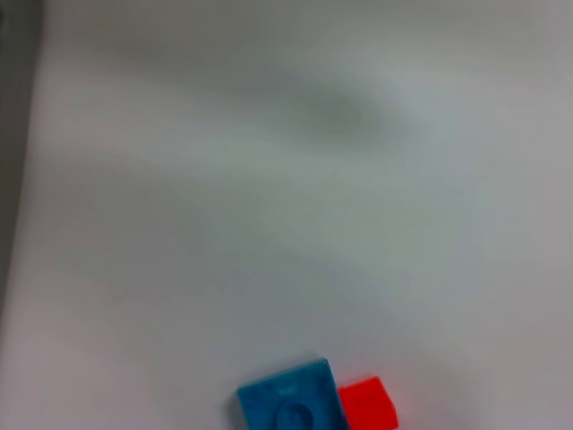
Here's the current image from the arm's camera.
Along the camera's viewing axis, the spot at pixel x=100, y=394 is 7.3 in out.
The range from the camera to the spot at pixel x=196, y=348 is 7.4 in.
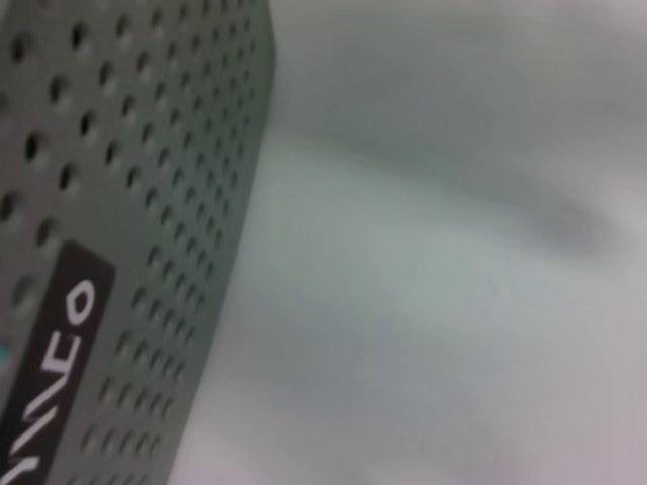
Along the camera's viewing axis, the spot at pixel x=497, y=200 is 8.8 in out.
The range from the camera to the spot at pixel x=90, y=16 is 3.9 in.
